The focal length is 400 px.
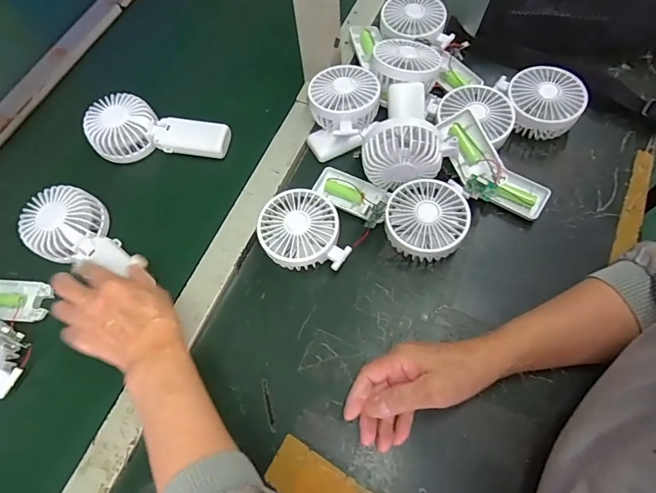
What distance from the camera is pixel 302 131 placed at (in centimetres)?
52.1

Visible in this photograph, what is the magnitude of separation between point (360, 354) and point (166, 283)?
0.795ft

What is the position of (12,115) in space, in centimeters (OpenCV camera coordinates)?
(-44.4, -18.4, 56.2)

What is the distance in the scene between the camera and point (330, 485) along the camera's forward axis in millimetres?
365

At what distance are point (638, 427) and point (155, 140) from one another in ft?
1.81

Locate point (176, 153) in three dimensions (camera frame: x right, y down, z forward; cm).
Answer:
(-19.8, -12.1, 52.3)

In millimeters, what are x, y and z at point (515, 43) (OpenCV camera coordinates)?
(251, -272, 534)

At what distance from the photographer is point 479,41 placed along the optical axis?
541mm

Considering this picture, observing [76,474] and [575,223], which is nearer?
[76,474]

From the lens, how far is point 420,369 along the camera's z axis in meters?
0.34

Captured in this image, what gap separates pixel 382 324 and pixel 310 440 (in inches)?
5.25

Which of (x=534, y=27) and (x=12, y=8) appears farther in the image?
(x=12, y=8)

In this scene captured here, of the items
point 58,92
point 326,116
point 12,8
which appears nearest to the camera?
point 326,116

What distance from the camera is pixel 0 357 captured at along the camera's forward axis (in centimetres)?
40.3

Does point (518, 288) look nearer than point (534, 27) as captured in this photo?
Yes

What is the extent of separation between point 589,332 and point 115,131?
0.56 metres

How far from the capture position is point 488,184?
1.403ft

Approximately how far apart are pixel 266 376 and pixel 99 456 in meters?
0.17

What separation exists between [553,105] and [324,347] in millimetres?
385

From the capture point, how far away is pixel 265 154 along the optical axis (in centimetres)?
50.7

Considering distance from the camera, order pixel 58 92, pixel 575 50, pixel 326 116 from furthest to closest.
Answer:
1. pixel 58 92
2. pixel 575 50
3. pixel 326 116

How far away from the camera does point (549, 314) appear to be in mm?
354

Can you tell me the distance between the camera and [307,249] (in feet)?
1.38
